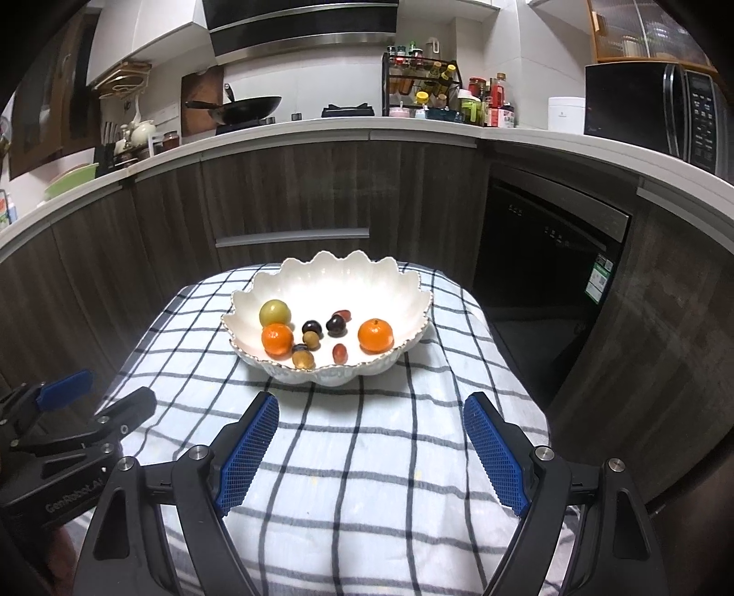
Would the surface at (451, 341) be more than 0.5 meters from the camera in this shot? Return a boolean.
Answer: false
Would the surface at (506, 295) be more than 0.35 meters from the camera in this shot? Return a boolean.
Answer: true
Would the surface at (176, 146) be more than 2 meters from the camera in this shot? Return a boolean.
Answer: false
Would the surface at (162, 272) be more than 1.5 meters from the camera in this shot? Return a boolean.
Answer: false
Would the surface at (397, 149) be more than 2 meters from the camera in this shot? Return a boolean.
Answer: false
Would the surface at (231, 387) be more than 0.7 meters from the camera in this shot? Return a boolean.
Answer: false
